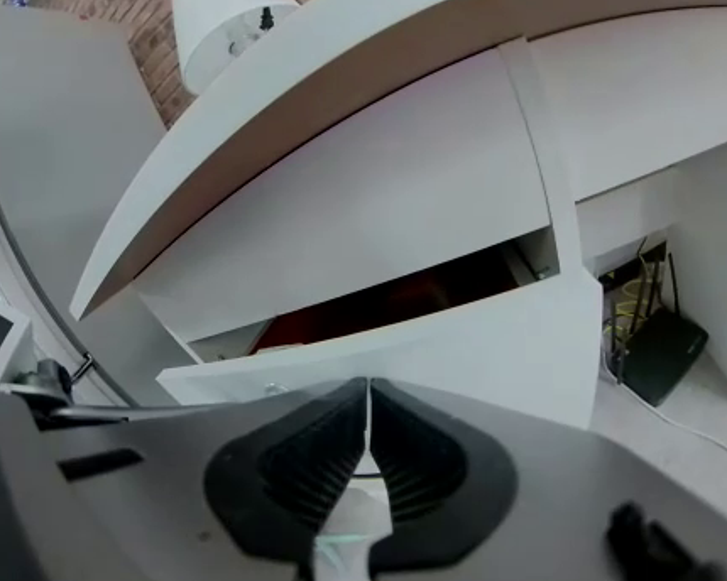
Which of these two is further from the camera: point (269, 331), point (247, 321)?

Point (269, 331).

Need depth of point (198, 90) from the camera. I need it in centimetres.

28.4 cm.

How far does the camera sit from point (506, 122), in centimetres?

7.6 cm.

